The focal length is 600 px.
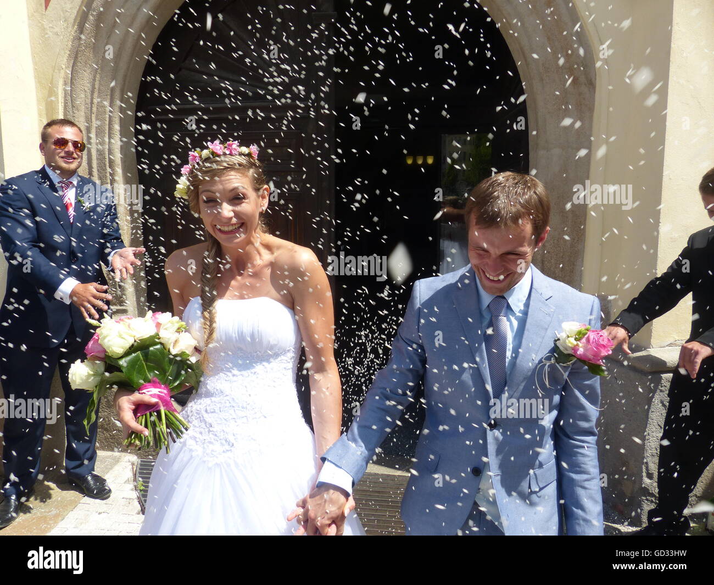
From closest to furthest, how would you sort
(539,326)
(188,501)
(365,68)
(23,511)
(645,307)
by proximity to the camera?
(539,326) → (188,501) → (645,307) → (23,511) → (365,68)

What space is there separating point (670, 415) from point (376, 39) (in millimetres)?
5648

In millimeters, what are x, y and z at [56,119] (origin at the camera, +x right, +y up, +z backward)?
(-1890, 1089, -3750)

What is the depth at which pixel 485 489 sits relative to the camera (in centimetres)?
181

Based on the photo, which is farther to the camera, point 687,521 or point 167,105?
point 167,105

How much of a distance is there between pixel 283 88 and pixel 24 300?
228 cm

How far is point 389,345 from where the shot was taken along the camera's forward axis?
22.2ft

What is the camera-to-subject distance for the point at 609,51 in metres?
3.72

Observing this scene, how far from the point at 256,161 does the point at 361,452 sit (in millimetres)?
1286

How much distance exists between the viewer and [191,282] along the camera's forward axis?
8.08 feet

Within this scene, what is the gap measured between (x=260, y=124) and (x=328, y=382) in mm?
2789

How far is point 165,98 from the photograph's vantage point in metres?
4.48

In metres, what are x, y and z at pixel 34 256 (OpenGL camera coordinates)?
(-1.89, 0.21, -3.49)

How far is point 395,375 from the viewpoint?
188 centimetres

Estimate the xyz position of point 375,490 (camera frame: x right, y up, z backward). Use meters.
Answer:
(0.13, -1.35, -4.05)

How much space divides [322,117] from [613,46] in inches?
78.4

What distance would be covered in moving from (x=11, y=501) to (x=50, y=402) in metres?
0.70

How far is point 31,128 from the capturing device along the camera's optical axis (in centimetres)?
403

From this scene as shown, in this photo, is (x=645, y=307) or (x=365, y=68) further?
(x=365, y=68)

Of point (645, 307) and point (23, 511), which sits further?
point (23, 511)

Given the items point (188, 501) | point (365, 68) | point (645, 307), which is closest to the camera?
point (188, 501)

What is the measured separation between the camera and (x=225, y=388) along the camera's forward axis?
2322mm

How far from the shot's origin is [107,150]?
4219 mm
